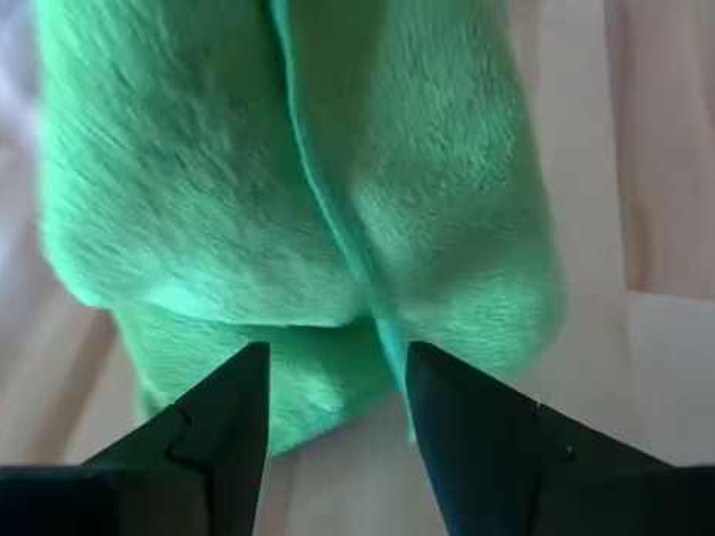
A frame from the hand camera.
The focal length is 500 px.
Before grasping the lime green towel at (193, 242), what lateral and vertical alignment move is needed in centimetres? left 3.6 centimeters, up 2.3 centimeters
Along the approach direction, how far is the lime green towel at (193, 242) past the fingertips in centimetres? about 1.9 centimeters
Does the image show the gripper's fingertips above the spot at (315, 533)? yes
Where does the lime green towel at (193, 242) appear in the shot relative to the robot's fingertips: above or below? above
